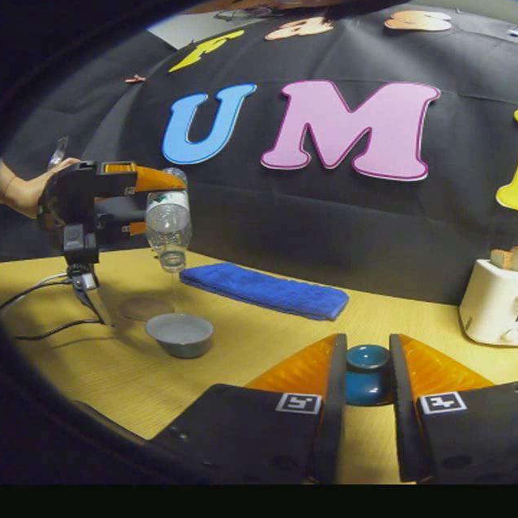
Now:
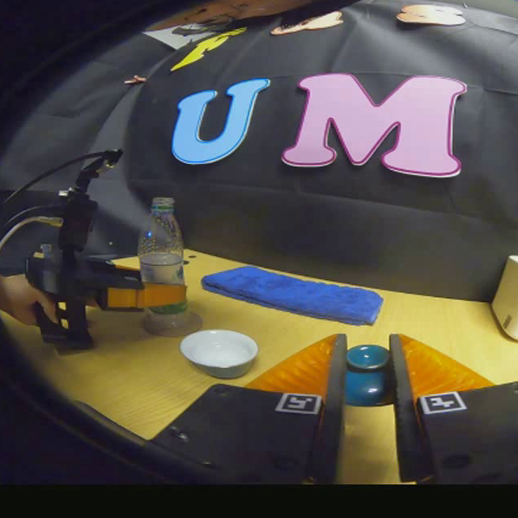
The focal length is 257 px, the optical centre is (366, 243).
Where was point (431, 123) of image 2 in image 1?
[402, 128]
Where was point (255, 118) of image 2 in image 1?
[240, 122]
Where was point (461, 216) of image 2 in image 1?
[428, 219]
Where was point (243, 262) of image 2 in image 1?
[219, 259]
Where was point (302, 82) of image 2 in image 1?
[285, 88]
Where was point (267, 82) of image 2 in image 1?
[253, 88]
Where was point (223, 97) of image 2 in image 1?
[213, 101]
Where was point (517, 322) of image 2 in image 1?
[477, 324]
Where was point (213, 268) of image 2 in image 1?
[191, 263]
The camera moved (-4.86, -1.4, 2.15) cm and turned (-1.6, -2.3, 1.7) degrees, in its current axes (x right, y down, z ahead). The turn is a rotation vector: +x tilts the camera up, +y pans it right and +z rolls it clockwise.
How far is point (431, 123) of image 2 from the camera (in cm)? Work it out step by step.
Same point in image 1: (402, 128)
Lens distortion: too large to triangulate
Estimated depth ≈ 49.6 cm
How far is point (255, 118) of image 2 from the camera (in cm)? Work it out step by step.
Same point in image 1: (240, 122)
Lens distortion: too large to triangulate
Estimated depth ≈ 56.5 cm
